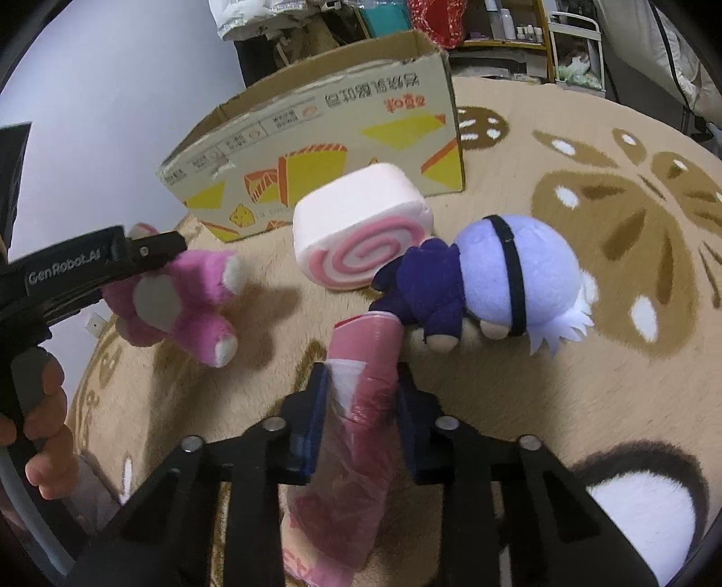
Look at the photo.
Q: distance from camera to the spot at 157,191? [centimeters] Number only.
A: 84.4
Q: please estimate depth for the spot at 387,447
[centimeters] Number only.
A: 10.0
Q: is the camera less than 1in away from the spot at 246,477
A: No
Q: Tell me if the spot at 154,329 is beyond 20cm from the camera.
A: No
